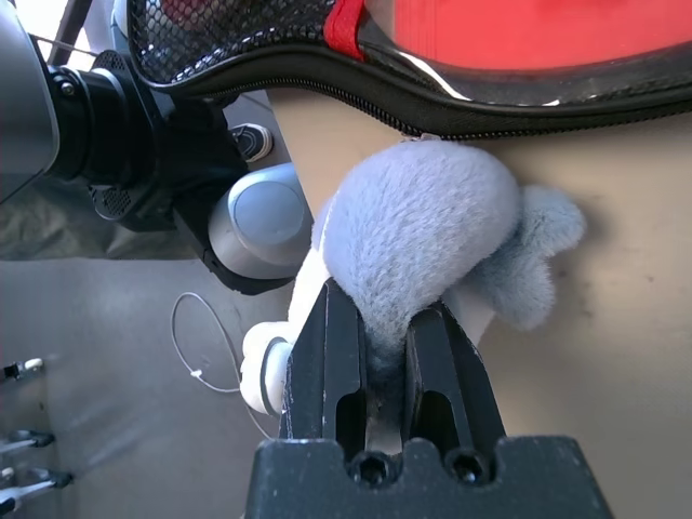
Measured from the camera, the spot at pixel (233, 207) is 323 millimeters away.
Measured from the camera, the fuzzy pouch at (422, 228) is 101 millimeters away.
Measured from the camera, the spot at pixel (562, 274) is 116 millimeters away.
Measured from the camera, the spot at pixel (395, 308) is 100 millimeters away.
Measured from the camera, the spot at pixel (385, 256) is 102 millimeters away.
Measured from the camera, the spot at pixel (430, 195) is 103 millimeters away.
